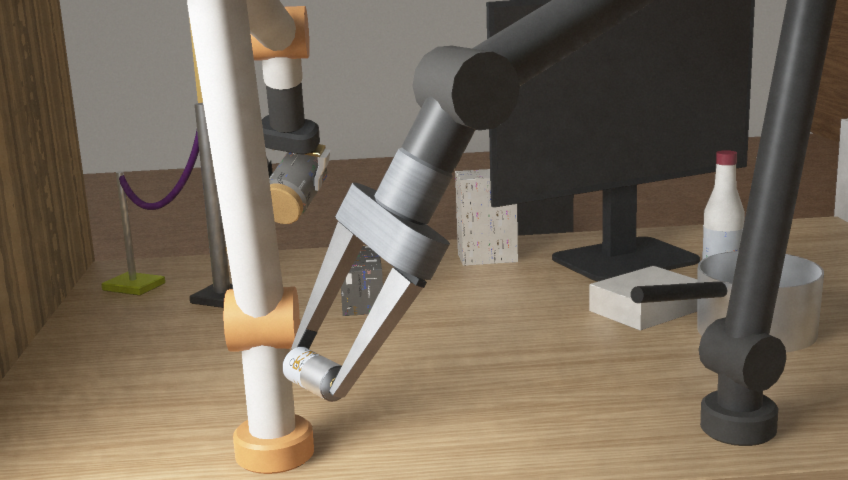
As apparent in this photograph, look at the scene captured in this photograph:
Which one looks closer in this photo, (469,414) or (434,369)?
(469,414)

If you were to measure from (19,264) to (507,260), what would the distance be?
2.658 feet

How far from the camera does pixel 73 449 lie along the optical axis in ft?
3.987

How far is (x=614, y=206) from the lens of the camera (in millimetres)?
1792

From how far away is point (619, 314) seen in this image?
1532 mm

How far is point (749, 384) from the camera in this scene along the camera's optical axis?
44.62 inches

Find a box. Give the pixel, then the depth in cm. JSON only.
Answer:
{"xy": [639, 315], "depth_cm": 149.7}

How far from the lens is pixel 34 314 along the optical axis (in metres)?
1.582

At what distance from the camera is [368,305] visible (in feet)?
5.277

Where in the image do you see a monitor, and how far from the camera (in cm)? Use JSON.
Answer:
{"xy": [627, 120], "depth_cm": 174.8}

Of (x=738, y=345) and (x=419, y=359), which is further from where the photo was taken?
(x=419, y=359)

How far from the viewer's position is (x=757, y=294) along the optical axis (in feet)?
3.703

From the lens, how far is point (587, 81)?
1695 millimetres

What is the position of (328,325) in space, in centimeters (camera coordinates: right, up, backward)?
(-14.6, -13.1, -157.5)

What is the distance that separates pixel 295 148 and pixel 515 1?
0.435 meters

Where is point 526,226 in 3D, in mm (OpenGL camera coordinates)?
(417, 55, -4192)

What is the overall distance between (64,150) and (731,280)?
114.0 cm

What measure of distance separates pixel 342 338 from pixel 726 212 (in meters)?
0.610

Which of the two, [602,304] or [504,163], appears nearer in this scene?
[602,304]
